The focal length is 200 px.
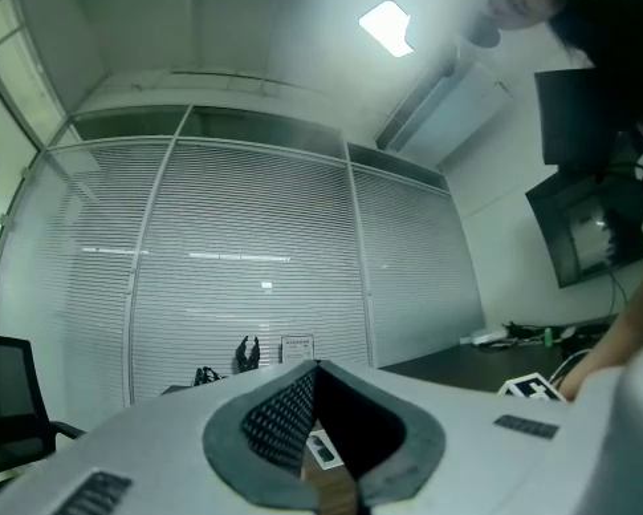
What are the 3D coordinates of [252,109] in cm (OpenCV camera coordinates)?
(-56.0, -122.4, 138.2)

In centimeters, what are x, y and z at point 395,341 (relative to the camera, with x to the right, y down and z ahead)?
(47.7, 53.8, 118.6)

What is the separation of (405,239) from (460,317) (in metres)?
0.828

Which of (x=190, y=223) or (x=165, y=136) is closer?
(x=190, y=223)

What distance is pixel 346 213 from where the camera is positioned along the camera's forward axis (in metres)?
1.382

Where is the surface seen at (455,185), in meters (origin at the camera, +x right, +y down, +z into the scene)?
(1.503, -0.813, 1.951)

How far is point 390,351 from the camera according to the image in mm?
1155

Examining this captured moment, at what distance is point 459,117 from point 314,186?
1.507 metres

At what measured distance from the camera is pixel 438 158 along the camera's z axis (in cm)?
190.8

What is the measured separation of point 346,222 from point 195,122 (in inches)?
55.00

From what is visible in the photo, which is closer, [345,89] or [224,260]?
[224,260]

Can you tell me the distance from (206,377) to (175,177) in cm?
114.9

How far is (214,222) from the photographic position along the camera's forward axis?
1.037 meters

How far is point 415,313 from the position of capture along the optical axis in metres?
1.306

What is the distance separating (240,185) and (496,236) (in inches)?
85.31

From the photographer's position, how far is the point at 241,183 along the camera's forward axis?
3.850ft

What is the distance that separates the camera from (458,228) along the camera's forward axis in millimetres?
1821

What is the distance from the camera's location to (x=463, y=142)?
5.979 ft

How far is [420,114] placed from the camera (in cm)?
144.9

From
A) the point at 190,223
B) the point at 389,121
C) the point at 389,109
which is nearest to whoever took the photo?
the point at 190,223

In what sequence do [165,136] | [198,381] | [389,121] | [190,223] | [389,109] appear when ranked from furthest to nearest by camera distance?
[389,109]
[389,121]
[165,136]
[190,223]
[198,381]

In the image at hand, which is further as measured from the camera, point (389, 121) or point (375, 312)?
point (389, 121)

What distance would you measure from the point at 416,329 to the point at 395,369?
383mm
